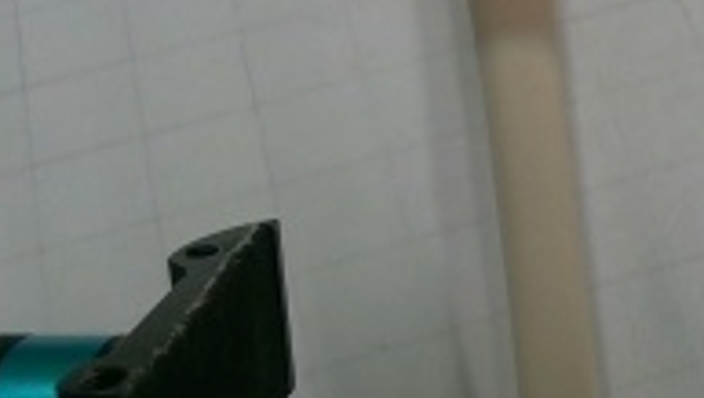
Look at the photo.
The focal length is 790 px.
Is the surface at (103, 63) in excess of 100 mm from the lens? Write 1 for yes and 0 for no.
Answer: 1
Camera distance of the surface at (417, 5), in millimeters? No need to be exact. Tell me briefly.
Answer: 175 mm from the camera.
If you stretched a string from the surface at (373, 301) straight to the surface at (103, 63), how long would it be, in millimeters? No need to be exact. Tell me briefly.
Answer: Estimated: 82 mm.
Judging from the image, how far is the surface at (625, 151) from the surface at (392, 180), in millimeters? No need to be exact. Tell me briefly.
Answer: The distance is about 47 mm.
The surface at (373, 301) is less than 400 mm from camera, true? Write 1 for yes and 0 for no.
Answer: 1
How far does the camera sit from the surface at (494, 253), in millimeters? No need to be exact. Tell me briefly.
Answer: Looks like 154 mm.
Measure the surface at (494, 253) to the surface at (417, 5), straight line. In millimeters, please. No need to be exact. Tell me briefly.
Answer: Best guess: 59 mm.
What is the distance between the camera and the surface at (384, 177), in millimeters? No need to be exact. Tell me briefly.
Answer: I'd estimate 165 mm.
